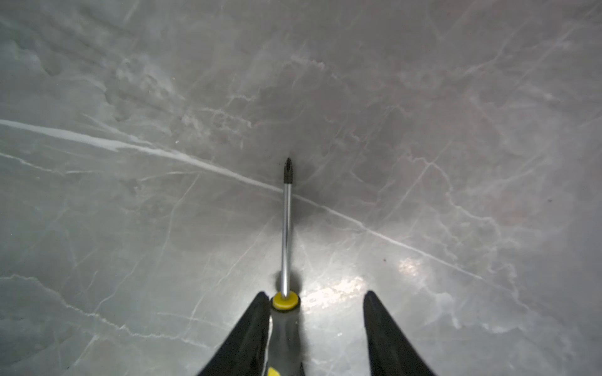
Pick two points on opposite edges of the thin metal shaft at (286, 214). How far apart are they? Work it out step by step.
Actual size ≈ 7.4 cm
Opposite edges: (284, 299), (288, 158)
Size in pixels = sqrt((288 - 284)^2 + (299 - 158)^2) = 141 px
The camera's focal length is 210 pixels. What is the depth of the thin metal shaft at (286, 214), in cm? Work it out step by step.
Distance from the camera = focal length * actual size / size in pixels = 210 * 7.4 / 141 = 11.0 cm
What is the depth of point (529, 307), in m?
0.127
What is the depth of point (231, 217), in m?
0.123
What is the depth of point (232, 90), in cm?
11.3
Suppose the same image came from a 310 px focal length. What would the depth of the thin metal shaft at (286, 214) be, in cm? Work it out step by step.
Distance from the camera = focal length * actual size / size in pixels = 310 * 7.4 / 141 = 16.3 cm
